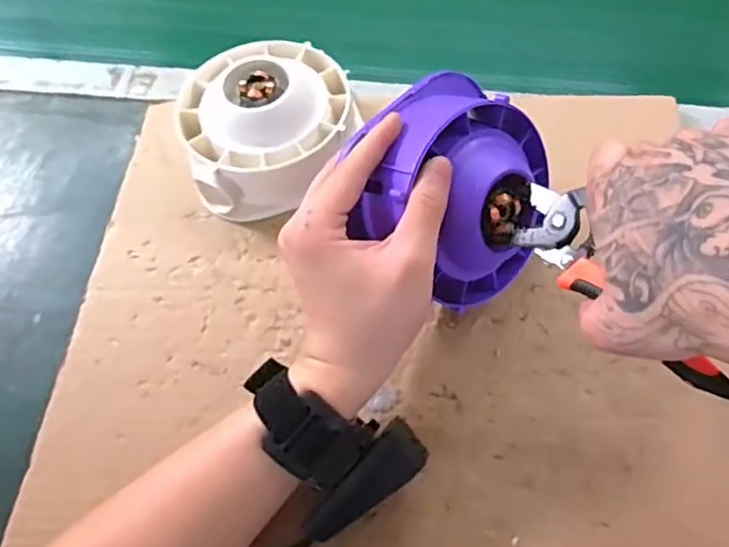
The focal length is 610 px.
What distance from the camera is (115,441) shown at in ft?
1.403

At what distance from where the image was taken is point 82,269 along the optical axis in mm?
492

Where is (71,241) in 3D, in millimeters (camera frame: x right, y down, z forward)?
(-212, -28, 502)

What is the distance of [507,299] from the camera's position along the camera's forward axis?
43.4 centimetres

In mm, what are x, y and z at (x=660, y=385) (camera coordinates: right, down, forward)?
(196, 74, 389)

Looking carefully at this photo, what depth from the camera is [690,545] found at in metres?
0.356

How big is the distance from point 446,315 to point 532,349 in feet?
0.209

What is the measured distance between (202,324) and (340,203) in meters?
0.168

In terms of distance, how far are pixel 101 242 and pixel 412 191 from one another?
0.896ft

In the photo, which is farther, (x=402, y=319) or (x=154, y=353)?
(x=154, y=353)

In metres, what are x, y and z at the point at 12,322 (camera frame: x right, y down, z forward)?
(-0.234, 0.029, 0.477)

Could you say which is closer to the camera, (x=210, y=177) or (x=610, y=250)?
(x=610, y=250)

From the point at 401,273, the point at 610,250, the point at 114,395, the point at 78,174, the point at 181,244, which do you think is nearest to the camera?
the point at 610,250

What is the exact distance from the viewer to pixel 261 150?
455mm

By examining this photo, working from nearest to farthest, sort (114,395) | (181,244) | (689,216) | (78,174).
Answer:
(689,216) < (114,395) < (181,244) < (78,174)

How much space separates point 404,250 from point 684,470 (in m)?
0.226

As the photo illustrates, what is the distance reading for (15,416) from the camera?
445mm

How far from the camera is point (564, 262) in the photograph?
0.320m

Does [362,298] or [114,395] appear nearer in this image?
[362,298]

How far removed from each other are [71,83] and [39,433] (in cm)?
30.1

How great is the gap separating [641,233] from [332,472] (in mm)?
204

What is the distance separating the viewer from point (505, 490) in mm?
381

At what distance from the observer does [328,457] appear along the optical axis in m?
0.343
